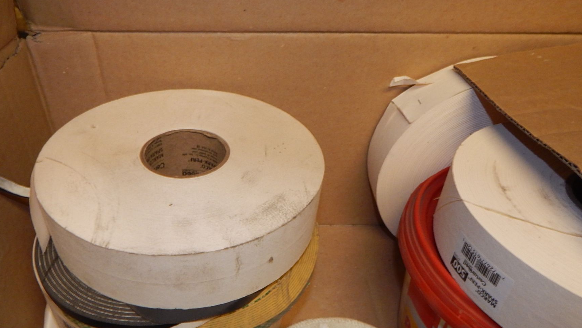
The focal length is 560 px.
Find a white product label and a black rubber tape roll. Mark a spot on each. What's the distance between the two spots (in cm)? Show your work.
White product label: at (479, 274), depth ≈ 39.2 cm
Black rubber tape roll: at (108, 306), depth ≈ 41.4 cm
Gap across the image ≈ 26.6 cm
Depth gap = 41.4 − 39.2 = 2.2 cm
Total distance = √(gap across the image² + depth gap²) = √(26.6² + 2.2²) = 26.7 cm
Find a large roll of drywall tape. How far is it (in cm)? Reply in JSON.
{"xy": [178, 196], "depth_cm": 38.8}
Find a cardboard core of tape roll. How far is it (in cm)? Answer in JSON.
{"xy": [184, 153], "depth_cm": 48.3}
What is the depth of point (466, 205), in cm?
39.4
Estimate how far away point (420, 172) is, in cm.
53.0
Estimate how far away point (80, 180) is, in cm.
39.5
